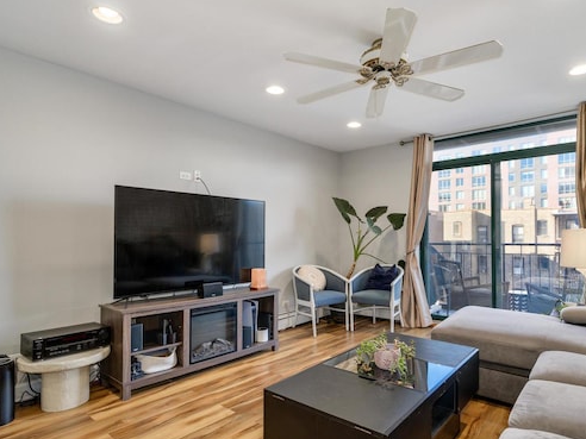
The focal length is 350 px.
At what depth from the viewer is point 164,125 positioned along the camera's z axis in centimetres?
362

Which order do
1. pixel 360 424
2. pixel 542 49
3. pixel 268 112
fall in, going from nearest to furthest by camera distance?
pixel 360 424
pixel 542 49
pixel 268 112

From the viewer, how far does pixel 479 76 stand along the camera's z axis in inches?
116

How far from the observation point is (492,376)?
2452mm

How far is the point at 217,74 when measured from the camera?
306 centimetres

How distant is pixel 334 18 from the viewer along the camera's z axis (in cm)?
221

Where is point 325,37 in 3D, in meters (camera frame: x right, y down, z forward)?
(0.23, -1.25, 2.42)

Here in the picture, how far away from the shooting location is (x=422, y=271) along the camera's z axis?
16.2ft

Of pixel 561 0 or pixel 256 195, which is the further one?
pixel 256 195

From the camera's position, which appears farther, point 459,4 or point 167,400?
point 167,400

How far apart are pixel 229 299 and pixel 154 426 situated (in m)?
1.23

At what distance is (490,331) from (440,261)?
244 centimetres

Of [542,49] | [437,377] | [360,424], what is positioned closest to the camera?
[360,424]

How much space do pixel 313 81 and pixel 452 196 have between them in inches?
109

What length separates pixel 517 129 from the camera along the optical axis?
4.11m

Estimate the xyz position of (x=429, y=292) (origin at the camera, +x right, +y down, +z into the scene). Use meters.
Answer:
(2.00, 1.06, 4.92)

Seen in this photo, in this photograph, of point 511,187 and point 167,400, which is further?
point 511,187

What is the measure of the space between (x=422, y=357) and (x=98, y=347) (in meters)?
2.41

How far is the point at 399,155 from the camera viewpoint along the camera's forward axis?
16.8ft

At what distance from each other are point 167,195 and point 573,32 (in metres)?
3.33

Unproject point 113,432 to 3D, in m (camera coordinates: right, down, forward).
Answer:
(-1.12, 1.35, 2.27)

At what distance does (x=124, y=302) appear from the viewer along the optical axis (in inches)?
120

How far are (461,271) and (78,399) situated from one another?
4.44m
